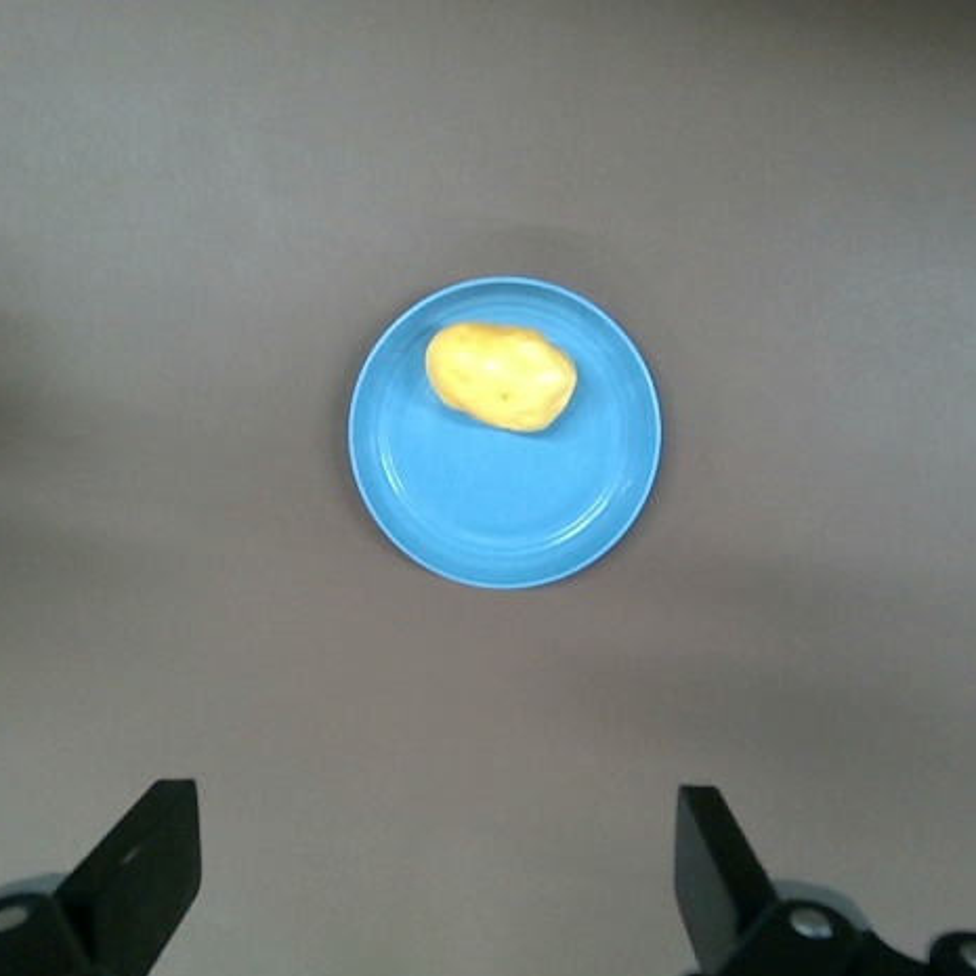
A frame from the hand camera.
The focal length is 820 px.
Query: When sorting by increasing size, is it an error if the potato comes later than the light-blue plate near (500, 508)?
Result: yes
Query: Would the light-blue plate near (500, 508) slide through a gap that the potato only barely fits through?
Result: no
